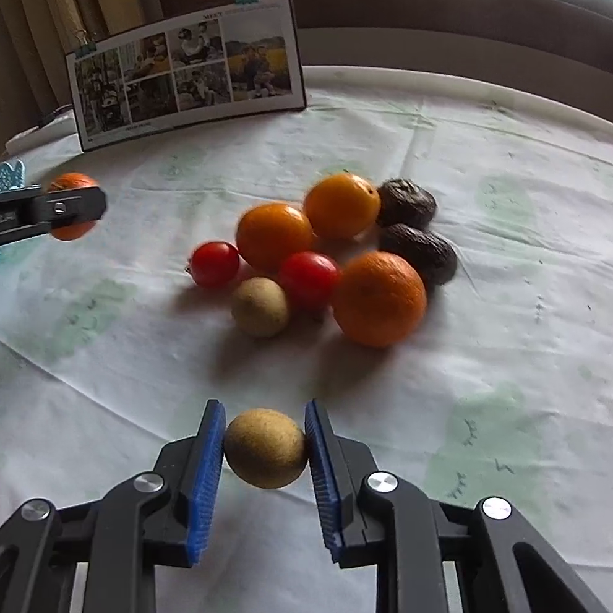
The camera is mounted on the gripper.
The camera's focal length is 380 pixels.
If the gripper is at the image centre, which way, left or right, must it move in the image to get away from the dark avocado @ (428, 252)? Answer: Left.
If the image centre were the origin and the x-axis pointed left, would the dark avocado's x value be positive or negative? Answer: Negative.
